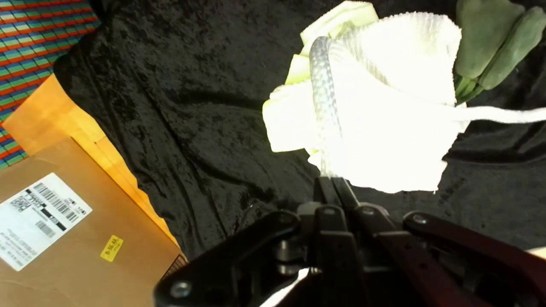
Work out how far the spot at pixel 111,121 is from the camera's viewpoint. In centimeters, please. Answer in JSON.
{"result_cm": 57.5}
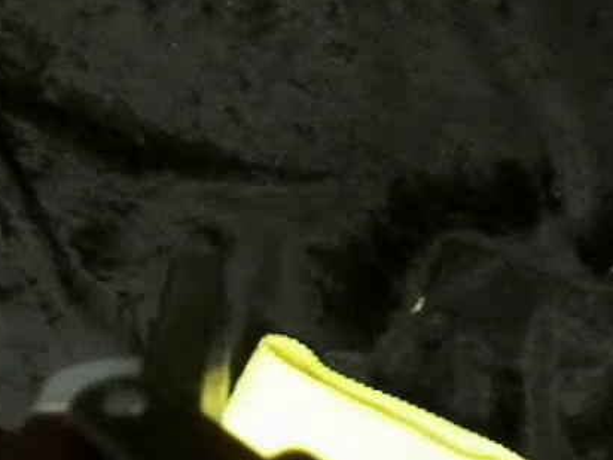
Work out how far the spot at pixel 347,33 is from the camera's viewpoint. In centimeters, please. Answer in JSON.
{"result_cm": 31.6}
